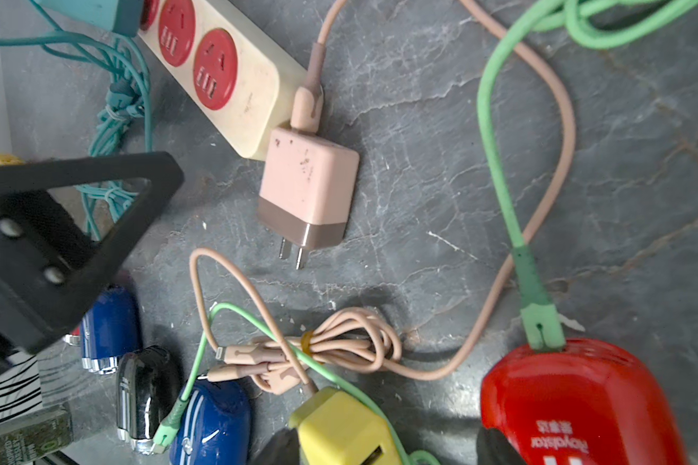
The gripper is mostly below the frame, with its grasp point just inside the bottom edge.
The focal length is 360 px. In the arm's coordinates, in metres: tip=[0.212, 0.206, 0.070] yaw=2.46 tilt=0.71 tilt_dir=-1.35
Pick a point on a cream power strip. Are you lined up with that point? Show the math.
Cream power strip: pixel (234, 71)
Where the gripper would land if it went straight down: (475, 367)
Error right in the image ~ -0.112 m
Error up in the image ~ 0.124 m
Image right, in the arm's axes = (cos(yaw), sin(yaw)) = (cos(2.46), sin(2.46)) = (-0.777, 0.630)
Image up, in the arm's axes = (-sin(yaw), cos(yaw)) = (-0.630, -0.777)
Move = error right * image right + error up * image up = -0.112 * (-0.777, 0.630) + 0.124 * (-0.630, -0.777) = (0.009, -0.167) m
Target = tip + move = (0.212, 0.206) + (0.009, -0.167) = (0.221, 0.039) m
Length of the move = sqrt(0.009**2 + (-0.167)**2) = 0.167 m
Lined up (within 0.02 m)? 0.167 >= 0.02, so no
